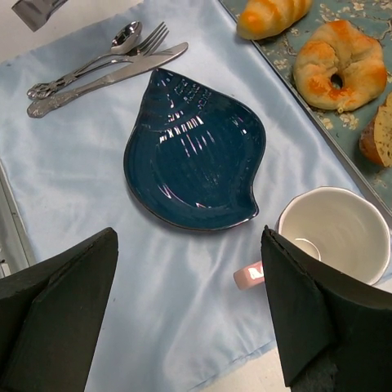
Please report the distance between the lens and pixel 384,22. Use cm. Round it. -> 43 cm
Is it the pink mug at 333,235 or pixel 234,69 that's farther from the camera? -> pixel 234,69
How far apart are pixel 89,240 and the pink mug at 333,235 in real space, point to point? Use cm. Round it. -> 23 cm
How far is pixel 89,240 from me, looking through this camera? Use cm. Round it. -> 13 cm
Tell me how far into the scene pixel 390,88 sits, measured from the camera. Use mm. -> 393 mm
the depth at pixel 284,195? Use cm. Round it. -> 36 cm
